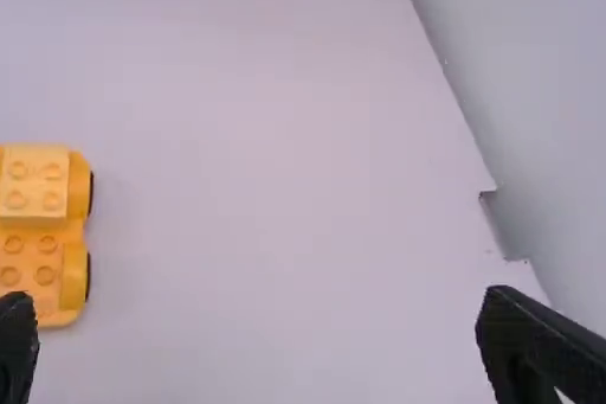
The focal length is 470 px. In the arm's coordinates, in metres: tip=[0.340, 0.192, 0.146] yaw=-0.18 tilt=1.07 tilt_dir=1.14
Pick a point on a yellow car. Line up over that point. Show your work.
Yellow car: pixel (31, 187)
Spot straight below the gripper: (114, 390)
Gap right in the picture ≈ -0.060 m
Gap up in the picture ≈ 0.085 m
Picture right, in the arm's axes = (cos(yaw), sin(yaw)) = (cos(-0.18), sin(-0.18)) = (0.984, -0.179)
Picture up, in the arm's axes = (-sin(yaw), cos(yaw)) = (0.179, 0.984)
Move = gap right × picture right + gap up × picture up = -0.060 × (0.984, -0.179) + 0.085 × (0.179, 0.984) = (-0.044, 0.094) m
Target = tip + move = (0.340, 0.192) + (-0.044, 0.094) = (0.296, 0.286) m
Distance to move = √((-0.044)² + 0.094²) = 0.104 m
Lined up before moving (within 0.02 m)? 0.104 ≥ 0.02, so no
